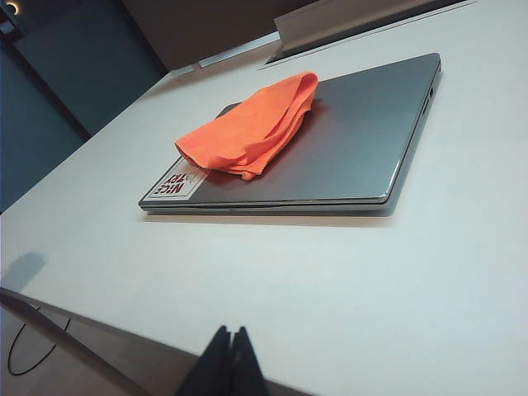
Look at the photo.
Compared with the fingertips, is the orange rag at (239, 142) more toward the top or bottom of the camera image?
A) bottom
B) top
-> B
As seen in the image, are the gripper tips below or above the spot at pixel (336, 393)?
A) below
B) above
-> B
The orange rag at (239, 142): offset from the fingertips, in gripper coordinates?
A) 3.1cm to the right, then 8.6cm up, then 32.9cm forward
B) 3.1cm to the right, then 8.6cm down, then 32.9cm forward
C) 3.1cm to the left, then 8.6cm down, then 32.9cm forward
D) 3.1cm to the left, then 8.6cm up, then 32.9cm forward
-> C
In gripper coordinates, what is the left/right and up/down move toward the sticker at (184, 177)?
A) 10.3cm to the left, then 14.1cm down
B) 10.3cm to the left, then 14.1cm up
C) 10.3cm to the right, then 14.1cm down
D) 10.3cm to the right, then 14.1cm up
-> A
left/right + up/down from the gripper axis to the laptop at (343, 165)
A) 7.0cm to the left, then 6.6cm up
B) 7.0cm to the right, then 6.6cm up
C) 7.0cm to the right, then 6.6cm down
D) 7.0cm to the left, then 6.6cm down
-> C
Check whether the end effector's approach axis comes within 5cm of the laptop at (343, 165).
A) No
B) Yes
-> A
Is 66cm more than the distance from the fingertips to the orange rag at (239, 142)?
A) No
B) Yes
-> B
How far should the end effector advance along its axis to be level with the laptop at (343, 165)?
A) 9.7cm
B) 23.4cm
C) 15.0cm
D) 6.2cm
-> B
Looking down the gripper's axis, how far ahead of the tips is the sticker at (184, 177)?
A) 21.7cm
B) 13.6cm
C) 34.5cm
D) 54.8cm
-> C
